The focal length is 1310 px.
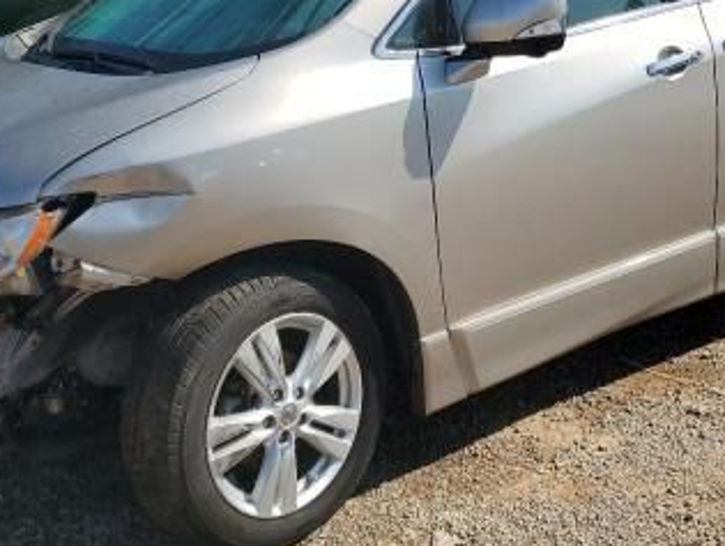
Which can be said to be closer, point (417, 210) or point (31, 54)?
point (417, 210)

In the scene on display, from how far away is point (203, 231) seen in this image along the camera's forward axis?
3.27m

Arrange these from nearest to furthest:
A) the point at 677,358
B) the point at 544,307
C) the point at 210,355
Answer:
the point at 210,355
the point at 544,307
the point at 677,358

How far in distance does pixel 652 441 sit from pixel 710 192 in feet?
2.82

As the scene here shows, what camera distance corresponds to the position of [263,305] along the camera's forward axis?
3366mm

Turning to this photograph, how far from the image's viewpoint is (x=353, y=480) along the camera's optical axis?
371 cm

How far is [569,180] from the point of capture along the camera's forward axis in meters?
3.91

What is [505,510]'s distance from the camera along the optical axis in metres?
3.76

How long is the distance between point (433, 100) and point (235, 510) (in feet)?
4.02

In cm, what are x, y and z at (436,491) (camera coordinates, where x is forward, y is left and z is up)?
(391, -22, -64)

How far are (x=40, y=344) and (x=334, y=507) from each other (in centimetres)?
95

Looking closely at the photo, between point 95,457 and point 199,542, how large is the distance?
2.70 feet

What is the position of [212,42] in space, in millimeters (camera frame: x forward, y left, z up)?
(3739, 430, 662)

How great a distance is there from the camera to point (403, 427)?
4370mm

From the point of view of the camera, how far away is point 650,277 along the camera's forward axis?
166 inches

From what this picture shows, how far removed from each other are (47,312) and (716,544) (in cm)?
183

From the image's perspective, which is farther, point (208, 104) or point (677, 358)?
point (677, 358)

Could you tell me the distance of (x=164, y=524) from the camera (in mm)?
3439

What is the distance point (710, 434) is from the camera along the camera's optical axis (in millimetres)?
4122

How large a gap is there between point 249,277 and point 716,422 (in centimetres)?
170

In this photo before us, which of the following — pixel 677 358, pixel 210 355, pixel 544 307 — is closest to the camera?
pixel 210 355

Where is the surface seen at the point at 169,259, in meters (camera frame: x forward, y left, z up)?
(3.24, 0.47, 0.04)

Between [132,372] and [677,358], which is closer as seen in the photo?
[132,372]
